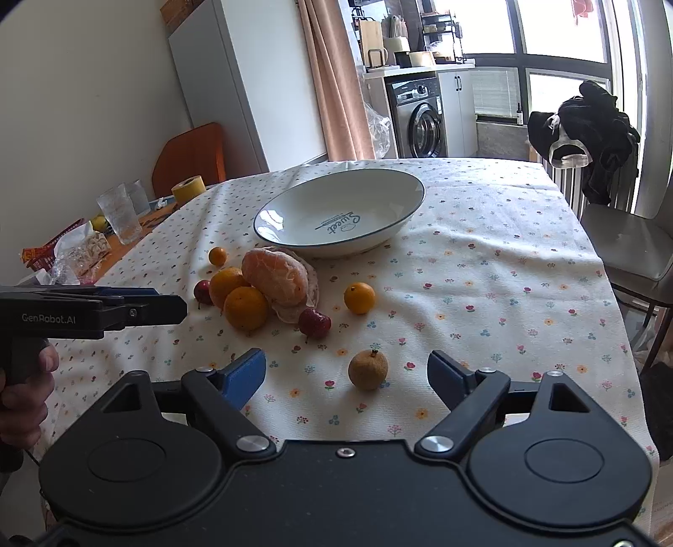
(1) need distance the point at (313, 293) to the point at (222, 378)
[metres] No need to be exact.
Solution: About 0.17 m.
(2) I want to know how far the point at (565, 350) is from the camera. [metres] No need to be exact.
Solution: About 0.18 m.
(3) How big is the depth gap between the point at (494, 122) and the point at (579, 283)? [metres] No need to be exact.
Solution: About 2.11 m.
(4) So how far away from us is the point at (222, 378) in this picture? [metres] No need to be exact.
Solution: About 0.10 m.
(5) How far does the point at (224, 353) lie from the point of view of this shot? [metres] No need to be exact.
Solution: About 0.25 m.
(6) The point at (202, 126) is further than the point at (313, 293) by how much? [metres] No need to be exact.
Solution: About 0.92 m.
